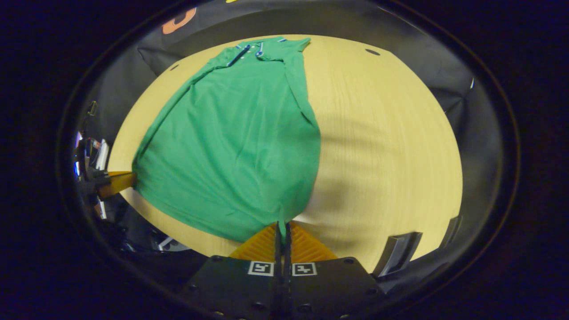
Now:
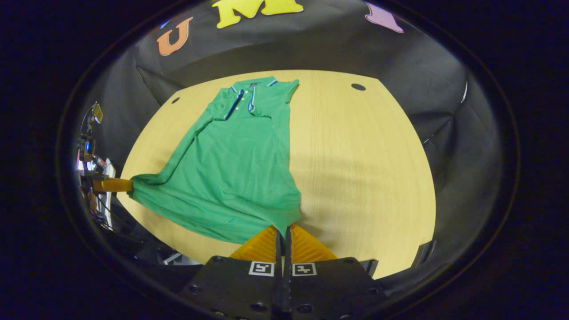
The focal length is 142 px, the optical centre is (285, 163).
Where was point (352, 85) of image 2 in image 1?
[366, 50]
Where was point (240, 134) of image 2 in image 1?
[245, 75]
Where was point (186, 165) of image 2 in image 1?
[177, 112]
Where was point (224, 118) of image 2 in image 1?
[227, 65]
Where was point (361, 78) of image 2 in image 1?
[374, 47]
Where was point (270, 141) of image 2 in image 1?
[282, 78]
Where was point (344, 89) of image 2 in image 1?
[358, 51]
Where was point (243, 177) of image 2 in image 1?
[246, 112]
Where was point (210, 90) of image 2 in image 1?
[213, 52]
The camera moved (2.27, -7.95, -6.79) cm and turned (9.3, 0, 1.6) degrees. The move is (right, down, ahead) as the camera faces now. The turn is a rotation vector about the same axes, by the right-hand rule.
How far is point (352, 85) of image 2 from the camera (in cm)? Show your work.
In image 1: (366, 50)
Lens distortion: too large to triangulate
Depth by eye: about 40.6 cm
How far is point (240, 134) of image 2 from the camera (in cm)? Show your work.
In image 1: (245, 75)
Lens distortion: too large to triangulate
Depth by eye: about 32.2 cm
